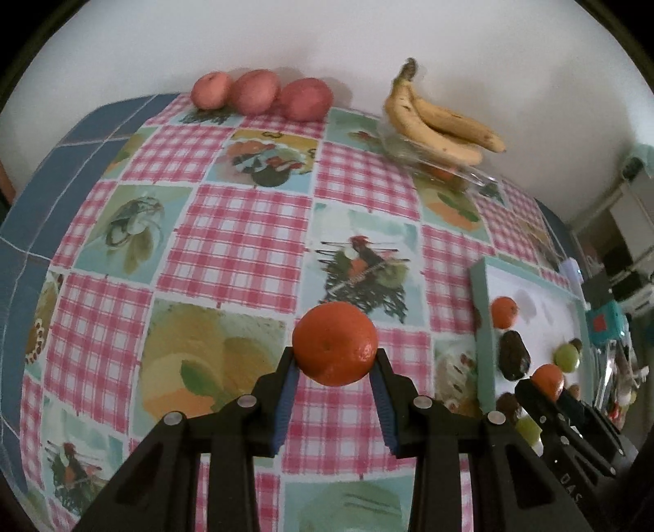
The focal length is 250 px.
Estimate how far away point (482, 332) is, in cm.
21.4
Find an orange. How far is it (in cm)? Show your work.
Location: (334, 339)
Edge pixels: (305, 314), (365, 374)
Apparent size = sqrt((365 - 305)**2 + (374 - 314)**2) = 85 px
Physical size ~ 3.6 cm
Depth = focal length * physical size / apparent size = 250 * 3.6 / 85 = 10.6 cm
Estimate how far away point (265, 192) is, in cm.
23.4
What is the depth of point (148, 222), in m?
0.192
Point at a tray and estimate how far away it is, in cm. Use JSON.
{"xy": [541, 327], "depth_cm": 25.6}
